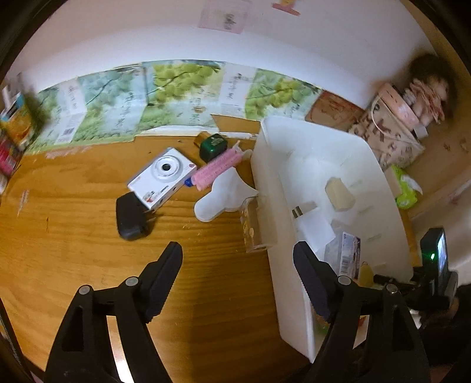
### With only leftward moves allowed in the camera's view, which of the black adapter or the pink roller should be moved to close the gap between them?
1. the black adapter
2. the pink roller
2

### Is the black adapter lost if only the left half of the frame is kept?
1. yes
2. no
2

